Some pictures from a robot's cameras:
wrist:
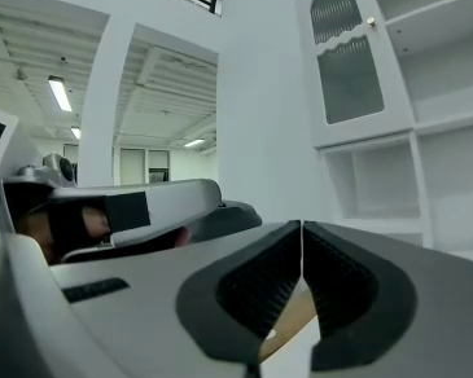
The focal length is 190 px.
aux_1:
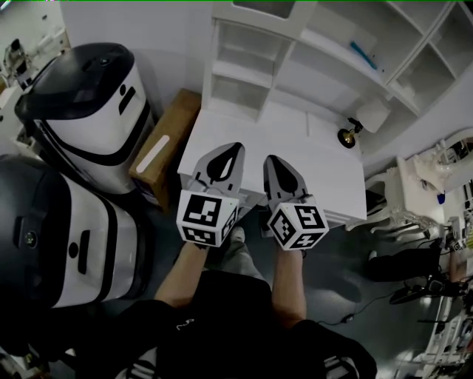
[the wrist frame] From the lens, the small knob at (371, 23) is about 0.317 m away.
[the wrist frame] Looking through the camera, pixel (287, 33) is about 0.892 m away.
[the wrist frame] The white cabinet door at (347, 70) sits 0.421 m from the camera.
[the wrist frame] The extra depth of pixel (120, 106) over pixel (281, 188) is 2.131 m.
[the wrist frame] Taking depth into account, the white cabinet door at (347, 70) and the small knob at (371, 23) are 0.157 m apart.
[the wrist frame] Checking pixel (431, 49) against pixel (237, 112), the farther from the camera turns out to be pixel (237, 112).
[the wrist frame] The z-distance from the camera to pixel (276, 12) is 0.942 m.
